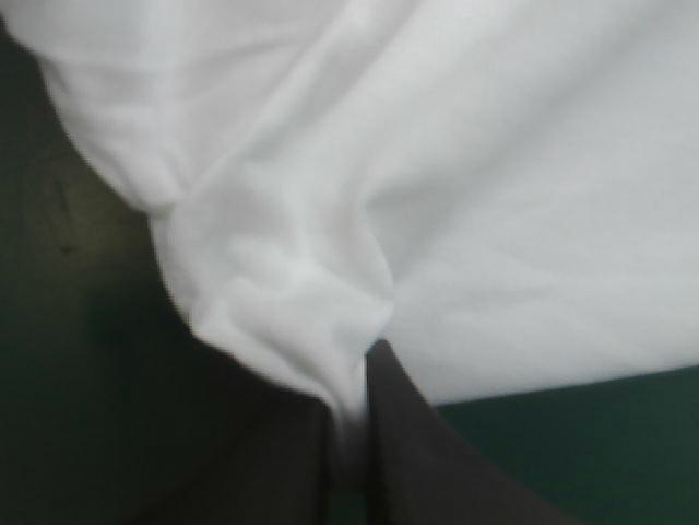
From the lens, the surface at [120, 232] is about 4.5 inches away.
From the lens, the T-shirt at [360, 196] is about 4.6 inches away.
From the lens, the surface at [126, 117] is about 4.1 inches away.
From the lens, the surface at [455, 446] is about 3.0 inches away.
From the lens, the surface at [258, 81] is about 4.2 inches away.
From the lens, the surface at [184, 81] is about 4.2 inches away.
